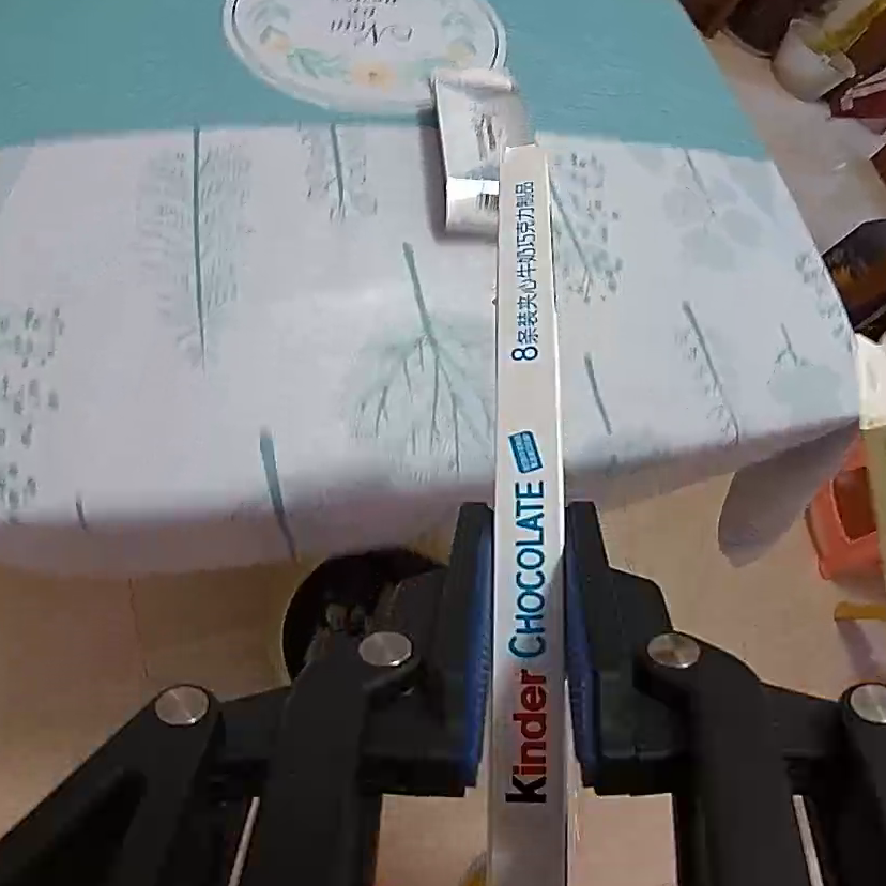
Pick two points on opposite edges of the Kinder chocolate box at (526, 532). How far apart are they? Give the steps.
Actual size ≈ 1.3 cm
Endpoints: (493, 532), (565, 532)
Size in pixels = 565 - 493 = 72 px
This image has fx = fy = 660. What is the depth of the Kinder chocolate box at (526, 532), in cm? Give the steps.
Distance = focal length × actual size / size in pixels = 660 × 1.3 / 72 = 11.9 cm
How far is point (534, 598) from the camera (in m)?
0.104
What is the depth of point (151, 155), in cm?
30.9
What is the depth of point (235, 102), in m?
0.343
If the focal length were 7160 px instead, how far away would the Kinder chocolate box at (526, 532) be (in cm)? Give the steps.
Distance = focal length × actual size / size in pixels = 7160 × 1.3 / 72 = 129.3 cm
